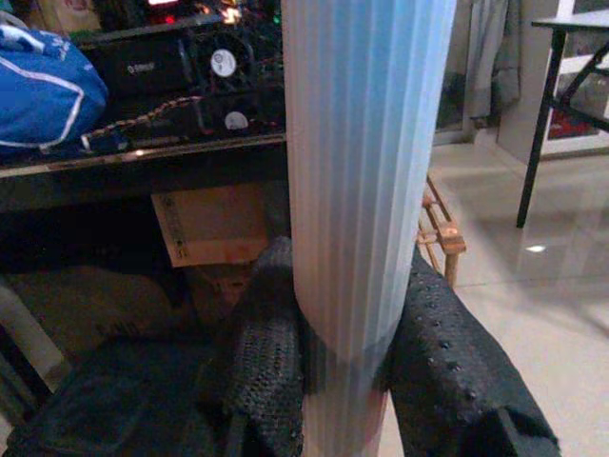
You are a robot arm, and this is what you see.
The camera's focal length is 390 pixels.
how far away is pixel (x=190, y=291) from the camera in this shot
815 mm
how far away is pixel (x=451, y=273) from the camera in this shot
658 mm
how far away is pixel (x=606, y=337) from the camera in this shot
920 mm
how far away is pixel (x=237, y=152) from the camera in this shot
526 mm
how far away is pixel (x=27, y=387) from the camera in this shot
838 mm
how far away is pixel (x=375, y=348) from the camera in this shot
69 mm
